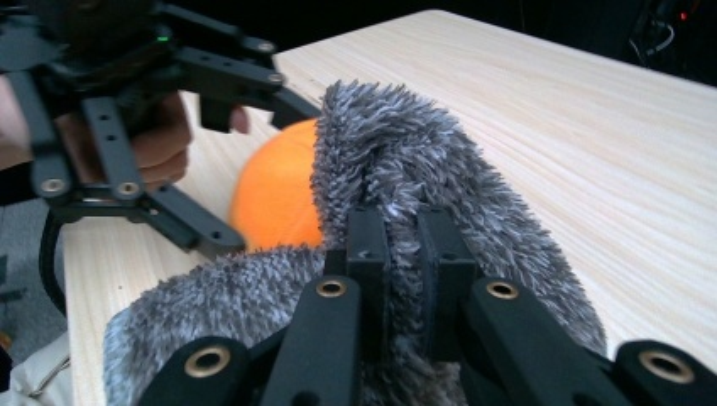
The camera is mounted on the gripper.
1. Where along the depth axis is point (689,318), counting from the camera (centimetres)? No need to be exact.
Its depth is about 20cm.
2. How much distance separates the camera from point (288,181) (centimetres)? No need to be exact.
About 13cm.
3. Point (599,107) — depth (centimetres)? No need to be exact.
Estimated at 37cm.
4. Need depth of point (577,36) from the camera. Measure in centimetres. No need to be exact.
Somewhere near 141cm.
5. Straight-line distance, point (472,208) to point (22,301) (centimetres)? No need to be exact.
It's about 142cm.
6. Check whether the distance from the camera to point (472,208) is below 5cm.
no
